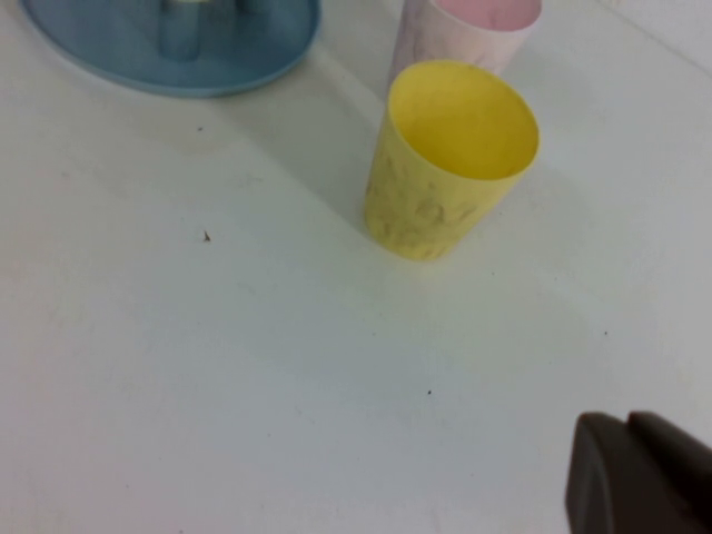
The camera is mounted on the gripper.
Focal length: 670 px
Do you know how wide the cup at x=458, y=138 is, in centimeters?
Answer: 6.8 cm
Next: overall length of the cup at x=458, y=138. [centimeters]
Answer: 10.1 cm
